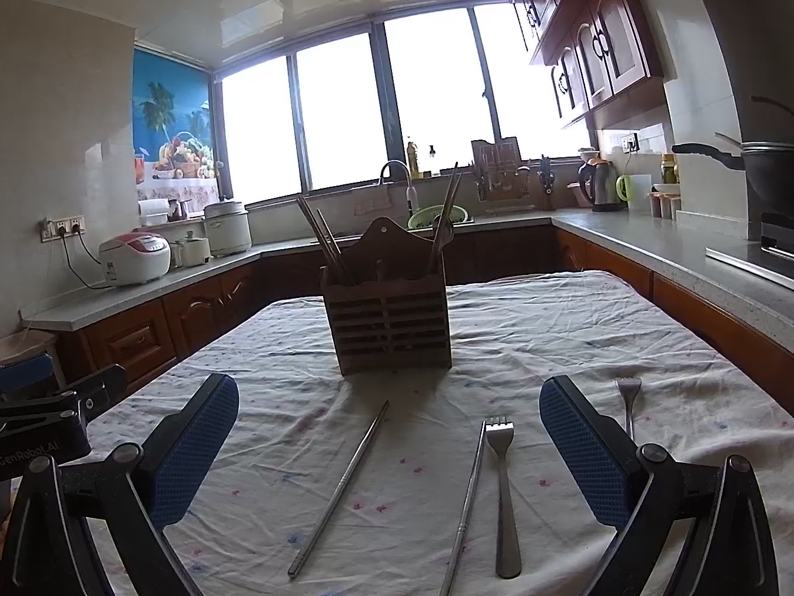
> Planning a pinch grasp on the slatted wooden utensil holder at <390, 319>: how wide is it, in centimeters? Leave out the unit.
14.4
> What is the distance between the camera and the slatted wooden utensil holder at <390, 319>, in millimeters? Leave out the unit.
427
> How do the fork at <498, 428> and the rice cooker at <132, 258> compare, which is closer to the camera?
fork
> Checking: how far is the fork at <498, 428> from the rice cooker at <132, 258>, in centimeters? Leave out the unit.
146.0
